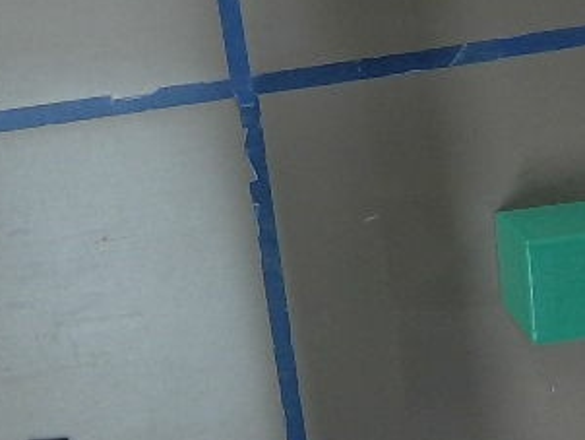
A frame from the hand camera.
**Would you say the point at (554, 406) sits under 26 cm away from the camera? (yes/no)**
no

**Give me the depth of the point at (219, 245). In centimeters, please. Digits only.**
44.7

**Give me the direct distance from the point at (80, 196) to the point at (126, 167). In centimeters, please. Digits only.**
2.7

